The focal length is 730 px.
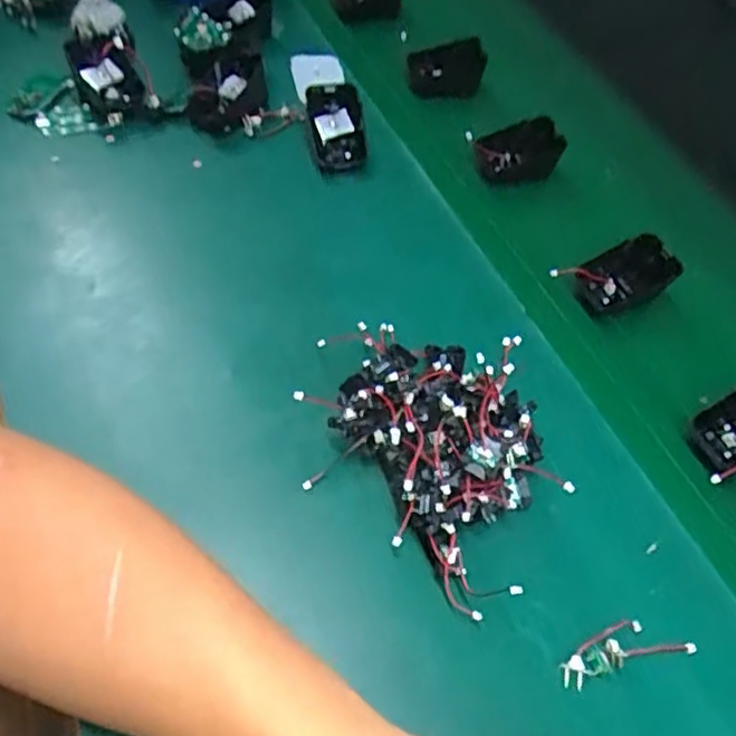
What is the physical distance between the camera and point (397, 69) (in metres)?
0.681

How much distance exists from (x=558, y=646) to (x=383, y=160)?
0.373 meters

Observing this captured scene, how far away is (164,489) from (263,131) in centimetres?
31.0

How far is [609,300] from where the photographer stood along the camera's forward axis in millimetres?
533

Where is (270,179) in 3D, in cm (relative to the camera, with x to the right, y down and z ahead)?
(-7.7, -15.0, 57.4)

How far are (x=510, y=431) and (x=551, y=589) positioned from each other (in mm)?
91

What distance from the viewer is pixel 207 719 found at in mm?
301

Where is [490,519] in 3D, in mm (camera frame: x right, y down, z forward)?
(71, 88, 422)

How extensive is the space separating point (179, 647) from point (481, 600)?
0.166 metres

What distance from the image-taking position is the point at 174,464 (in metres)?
0.438

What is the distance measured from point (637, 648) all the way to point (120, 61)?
0.529 metres

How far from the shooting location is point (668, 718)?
0.383 metres

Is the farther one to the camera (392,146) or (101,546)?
(392,146)

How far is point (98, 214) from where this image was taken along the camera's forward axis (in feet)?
1.698

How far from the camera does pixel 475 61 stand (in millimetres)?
645

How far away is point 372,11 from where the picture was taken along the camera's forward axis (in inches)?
28.78

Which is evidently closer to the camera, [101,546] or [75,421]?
[101,546]

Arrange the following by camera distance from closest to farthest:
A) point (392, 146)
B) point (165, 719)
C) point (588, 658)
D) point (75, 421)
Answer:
point (165, 719), point (588, 658), point (75, 421), point (392, 146)

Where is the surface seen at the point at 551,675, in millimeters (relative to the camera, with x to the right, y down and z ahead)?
(97, 162, 387)

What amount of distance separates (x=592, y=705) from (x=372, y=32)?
22.78 inches

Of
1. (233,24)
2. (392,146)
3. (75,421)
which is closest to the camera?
(75,421)

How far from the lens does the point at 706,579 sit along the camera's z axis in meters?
0.426

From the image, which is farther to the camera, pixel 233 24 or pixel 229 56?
pixel 233 24
